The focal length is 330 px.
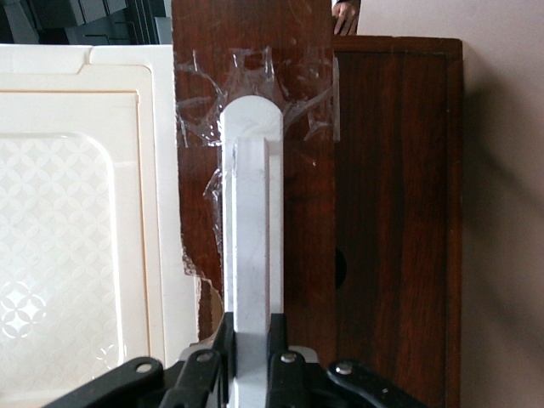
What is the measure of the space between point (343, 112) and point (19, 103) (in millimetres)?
241

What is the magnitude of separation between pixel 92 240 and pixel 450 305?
29.2 cm

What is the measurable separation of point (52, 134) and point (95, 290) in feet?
0.405

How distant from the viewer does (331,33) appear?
0.171 m

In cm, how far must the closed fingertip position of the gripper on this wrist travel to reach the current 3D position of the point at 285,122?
10.2

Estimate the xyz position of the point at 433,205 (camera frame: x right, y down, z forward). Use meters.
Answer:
(0.127, -0.003, 0.263)

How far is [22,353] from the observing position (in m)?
0.260

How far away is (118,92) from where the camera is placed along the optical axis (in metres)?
0.246

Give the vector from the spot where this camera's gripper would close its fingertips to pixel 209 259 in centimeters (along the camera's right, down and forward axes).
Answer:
(-2.4, -2.4, 2.0)

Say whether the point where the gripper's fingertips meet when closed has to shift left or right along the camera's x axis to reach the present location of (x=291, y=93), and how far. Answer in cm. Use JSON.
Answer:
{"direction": "right", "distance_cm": 2.1}

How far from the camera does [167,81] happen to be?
247mm

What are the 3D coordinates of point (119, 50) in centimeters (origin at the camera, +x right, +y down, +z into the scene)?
(-11.6, -11.8, 24.4)

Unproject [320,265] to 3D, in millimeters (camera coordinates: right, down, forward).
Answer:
(25, 31, 182)

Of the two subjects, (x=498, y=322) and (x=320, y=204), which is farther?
(x=498, y=322)

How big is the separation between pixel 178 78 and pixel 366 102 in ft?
0.476

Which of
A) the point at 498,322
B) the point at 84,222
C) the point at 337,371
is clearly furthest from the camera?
the point at 84,222

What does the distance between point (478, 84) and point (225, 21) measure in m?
0.189

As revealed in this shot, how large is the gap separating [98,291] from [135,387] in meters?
0.188

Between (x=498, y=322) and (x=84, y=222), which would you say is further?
(x=84, y=222)

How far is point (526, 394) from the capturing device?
20.9 centimetres

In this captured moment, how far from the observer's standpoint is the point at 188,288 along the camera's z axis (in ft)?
0.851

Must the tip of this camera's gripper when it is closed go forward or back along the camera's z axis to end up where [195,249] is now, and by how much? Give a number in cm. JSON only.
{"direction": "forward", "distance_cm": 2.1}

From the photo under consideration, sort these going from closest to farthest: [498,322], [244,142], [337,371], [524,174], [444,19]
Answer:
1. [337,371]
2. [244,142]
3. [524,174]
4. [498,322]
5. [444,19]

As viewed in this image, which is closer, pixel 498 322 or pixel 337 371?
pixel 337 371

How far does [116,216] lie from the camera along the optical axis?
254 mm

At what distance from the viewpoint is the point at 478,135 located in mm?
243

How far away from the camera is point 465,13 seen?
0.821ft
